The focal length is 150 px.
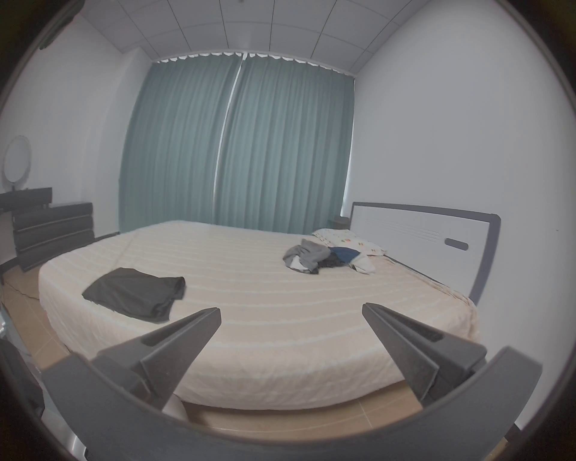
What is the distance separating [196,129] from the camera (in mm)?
1610

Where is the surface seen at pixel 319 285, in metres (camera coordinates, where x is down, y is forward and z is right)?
(0.234, 0.634, 0.135)

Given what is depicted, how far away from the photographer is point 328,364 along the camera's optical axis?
0.919 feet

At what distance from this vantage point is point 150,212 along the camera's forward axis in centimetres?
172.4

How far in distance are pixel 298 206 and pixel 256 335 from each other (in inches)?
69.83

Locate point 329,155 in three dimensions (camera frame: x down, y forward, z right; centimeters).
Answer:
(-100.1, 191.5, 55.6)

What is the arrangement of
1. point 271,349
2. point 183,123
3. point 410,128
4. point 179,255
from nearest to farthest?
point 271,349 → point 179,255 → point 410,128 → point 183,123

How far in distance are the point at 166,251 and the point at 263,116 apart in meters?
1.883

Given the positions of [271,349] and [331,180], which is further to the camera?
[331,180]

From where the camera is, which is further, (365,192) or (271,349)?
(365,192)

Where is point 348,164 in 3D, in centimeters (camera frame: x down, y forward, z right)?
(-91.1, 197.4, 84.3)

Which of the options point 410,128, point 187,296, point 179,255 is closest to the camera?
point 187,296

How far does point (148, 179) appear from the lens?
1627 mm

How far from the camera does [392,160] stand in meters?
1.170

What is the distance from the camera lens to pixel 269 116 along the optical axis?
170.5cm

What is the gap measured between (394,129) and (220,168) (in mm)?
1949

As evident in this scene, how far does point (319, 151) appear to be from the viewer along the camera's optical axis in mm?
1885

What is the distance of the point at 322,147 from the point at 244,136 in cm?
100.9

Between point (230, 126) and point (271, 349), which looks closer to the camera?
point (271, 349)

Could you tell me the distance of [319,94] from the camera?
171.2 cm

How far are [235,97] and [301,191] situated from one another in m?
1.533

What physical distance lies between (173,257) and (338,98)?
263.6 centimetres

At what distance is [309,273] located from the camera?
748 mm
